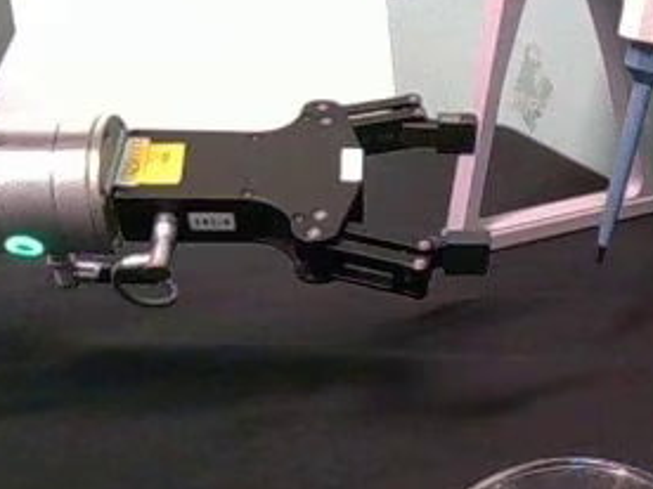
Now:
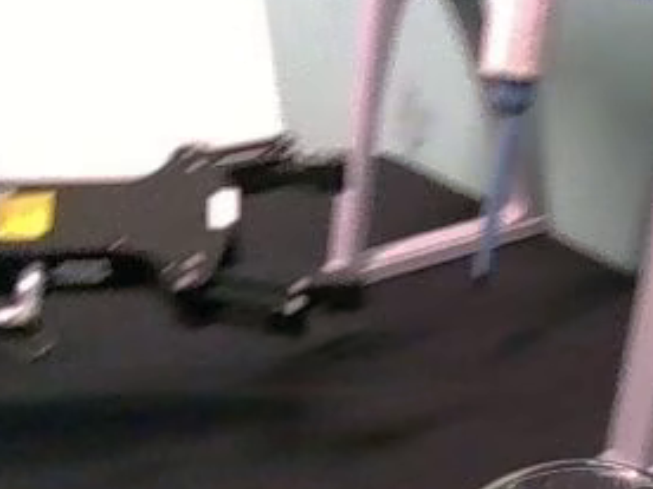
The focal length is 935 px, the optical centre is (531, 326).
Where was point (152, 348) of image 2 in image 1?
[268, 304]
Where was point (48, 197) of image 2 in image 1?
[180, 148]
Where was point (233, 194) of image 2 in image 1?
[357, 154]
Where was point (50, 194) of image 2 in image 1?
[182, 146]
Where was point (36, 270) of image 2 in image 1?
[166, 219]
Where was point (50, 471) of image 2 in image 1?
[169, 417]
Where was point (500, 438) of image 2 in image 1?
[612, 414]
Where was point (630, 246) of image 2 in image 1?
out of view
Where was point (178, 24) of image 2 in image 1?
out of view
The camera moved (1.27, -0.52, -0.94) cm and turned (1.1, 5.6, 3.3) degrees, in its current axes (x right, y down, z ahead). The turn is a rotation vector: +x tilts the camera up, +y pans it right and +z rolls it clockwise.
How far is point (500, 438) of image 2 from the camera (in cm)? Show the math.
In image 1: (612, 414)
Lens distortion: small
Corrected for the turn = (612, 414) rotated by (-1.1, -5.6, -3.3) degrees = (526, 430)
Parallax in x = 526 - 500 = 26 px
Pixels from centre = 526 - 531 = -5 px
Depth = (focal length × move right - pixels from centre × move ahead) / parallax = (935 × 1.27 - (-5) × (-0.94)) / 26 = (1187.45 - 4.7) / 26 = 1182.75 / 26 = 45.5 cm
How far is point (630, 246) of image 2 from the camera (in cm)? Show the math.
In image 1: out of view, so can't triangulate
Estimated depth ≈ 63.1 cm
